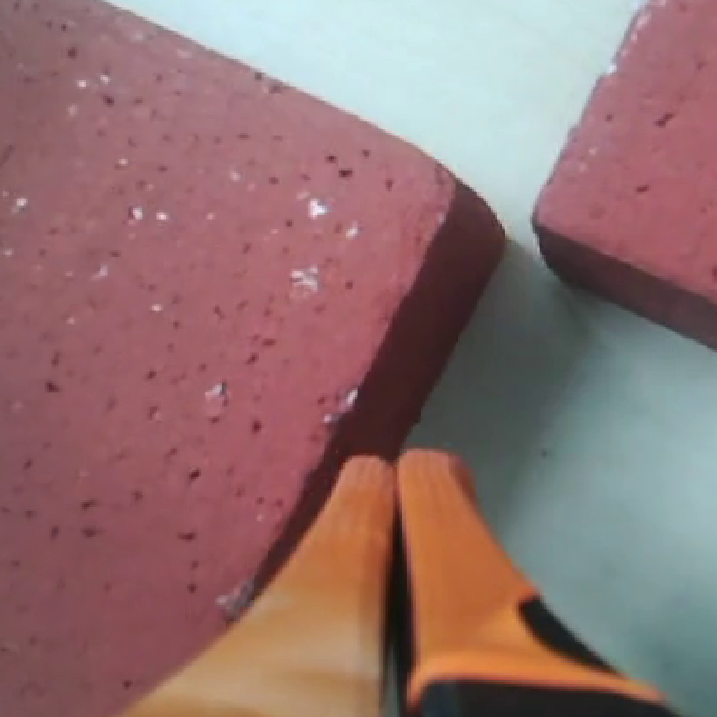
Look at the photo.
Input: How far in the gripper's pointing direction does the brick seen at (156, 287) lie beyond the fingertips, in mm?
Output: 30 millimetres
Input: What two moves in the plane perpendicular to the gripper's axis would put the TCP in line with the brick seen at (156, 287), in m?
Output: Left 0.039 metres, then up 0.024 metres
